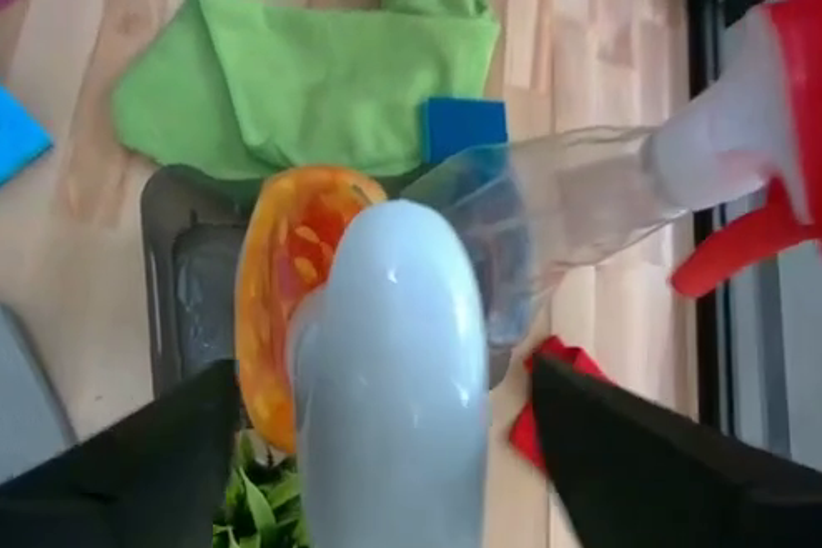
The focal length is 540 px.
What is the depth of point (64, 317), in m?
0.334
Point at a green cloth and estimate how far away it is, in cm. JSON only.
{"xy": [267, 89], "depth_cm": 38.2}
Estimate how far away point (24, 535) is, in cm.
4.3
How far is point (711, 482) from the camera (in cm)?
6.2
